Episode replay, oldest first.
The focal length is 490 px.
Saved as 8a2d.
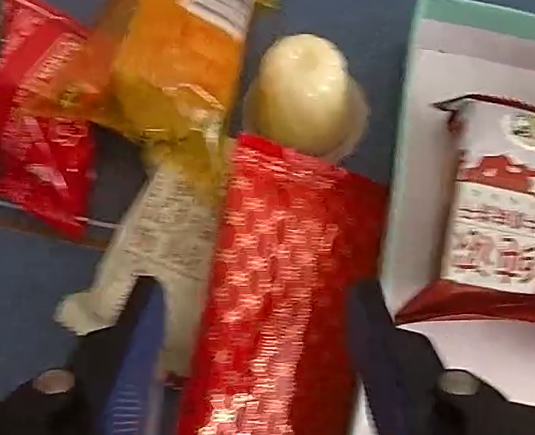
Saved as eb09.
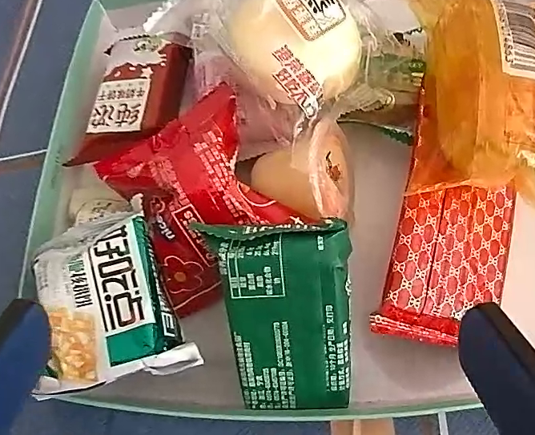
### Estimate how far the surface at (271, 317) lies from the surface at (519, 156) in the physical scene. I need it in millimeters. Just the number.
106

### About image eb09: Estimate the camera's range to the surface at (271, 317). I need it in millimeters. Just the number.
170

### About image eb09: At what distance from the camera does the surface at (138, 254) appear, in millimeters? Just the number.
184

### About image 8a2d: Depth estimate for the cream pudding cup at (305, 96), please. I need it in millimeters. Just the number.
153

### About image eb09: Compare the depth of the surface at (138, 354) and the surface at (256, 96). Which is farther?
surface at (256, 96)

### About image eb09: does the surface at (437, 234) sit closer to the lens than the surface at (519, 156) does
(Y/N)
N

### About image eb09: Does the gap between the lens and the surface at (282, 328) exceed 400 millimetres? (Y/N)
N

